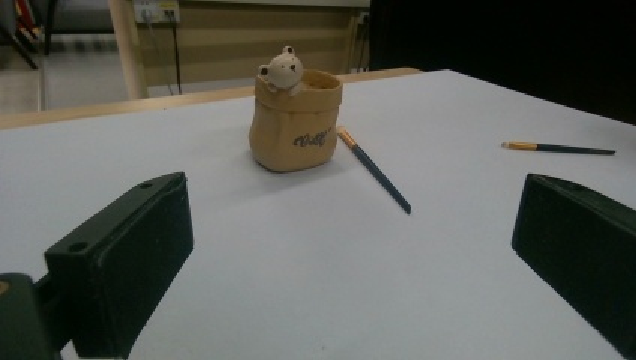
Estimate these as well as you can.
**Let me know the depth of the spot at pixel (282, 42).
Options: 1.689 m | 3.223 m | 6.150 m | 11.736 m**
1.689 m

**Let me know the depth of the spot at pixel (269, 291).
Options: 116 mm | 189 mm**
189 mm

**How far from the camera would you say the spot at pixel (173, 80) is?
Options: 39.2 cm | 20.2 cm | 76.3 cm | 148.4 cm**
148.4 cm

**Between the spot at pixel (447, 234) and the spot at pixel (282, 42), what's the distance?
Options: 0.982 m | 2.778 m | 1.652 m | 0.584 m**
1.652 m

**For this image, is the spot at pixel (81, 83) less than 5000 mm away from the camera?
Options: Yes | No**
Yes

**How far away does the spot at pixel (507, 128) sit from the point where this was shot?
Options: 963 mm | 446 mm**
446 mm

